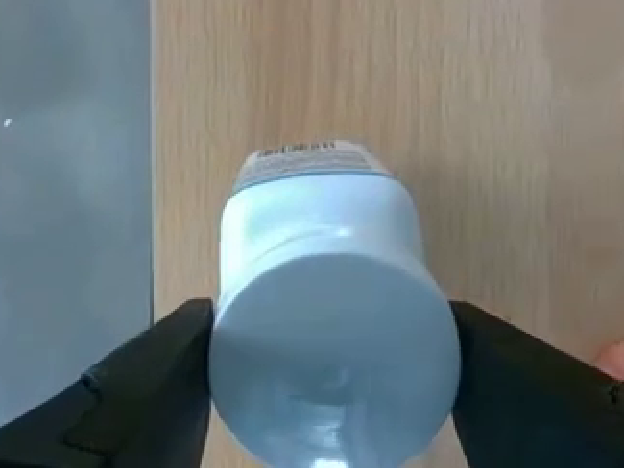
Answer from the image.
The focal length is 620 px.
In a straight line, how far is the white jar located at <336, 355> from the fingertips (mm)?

19 millimeters

